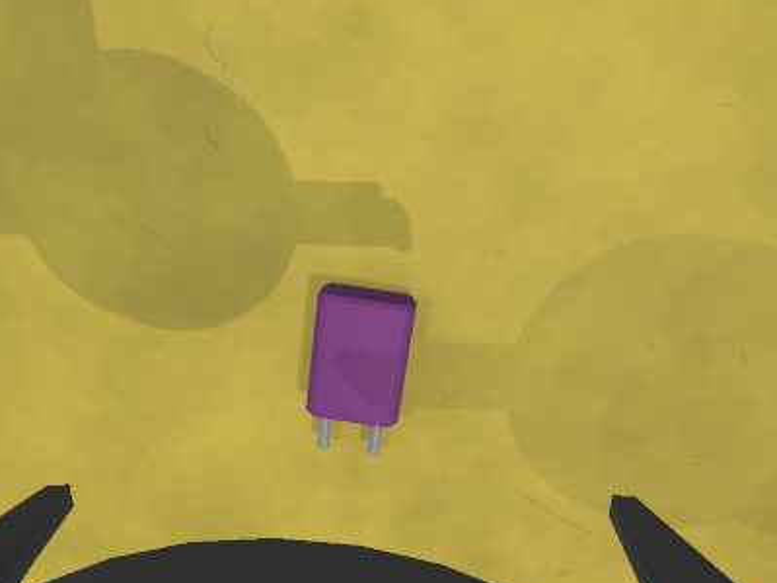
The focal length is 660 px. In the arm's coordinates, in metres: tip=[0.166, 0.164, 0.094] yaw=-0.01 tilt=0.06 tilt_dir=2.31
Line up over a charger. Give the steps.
Charger: at (359, 357)
Going straight down, the gripper lands at: (377, 324)
Gap right in the image: about -0.006 m
Gap up in the image: about -0.012 m
Image right, in the arm's axes = (cos(yaw), sin(yaw)) = (cos(-0.01), sin(-0.01)) = (1.000, -0.010)
Image up, in the arm's axes = (-sin(yaw), cos(yaw)) = (0.010, 1.000)
Move = gap right * image right + gap up * image up = -0.006 * (1.000, -0.010) + (-0.012) * (0.010, 1.000) = (-0.006, -0.012) m
Goal = tip + move = (0.166, 0.164) + (-0.006, -0.012) = (0.160, 0.152) m
Length of the move = sqrt((-0.006)^2 + (-0.012)^2) = 0.013 m
Lined up before the move (within 0.02 m)? 0.013 < 0.02, so yes
